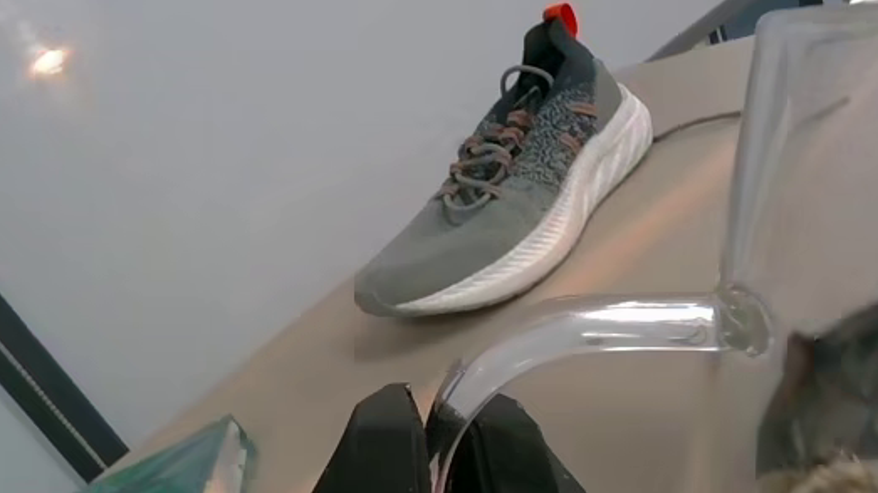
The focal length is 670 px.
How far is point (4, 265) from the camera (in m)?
0.638
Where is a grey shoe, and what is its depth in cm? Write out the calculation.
Position in the image: (564, 134)
Edge pixels: (456, 161), (575, 244)
Span in pixels = sqrt((575 - 456)^2 + (244 - 161)^2) = 145 px
True span ≈ 9.7 cm
Depth = focal length * true span / span in pixels = 670 * 9.7 / 145 = 44.8 cm
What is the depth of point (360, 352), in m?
0.440
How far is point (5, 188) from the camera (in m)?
0.630
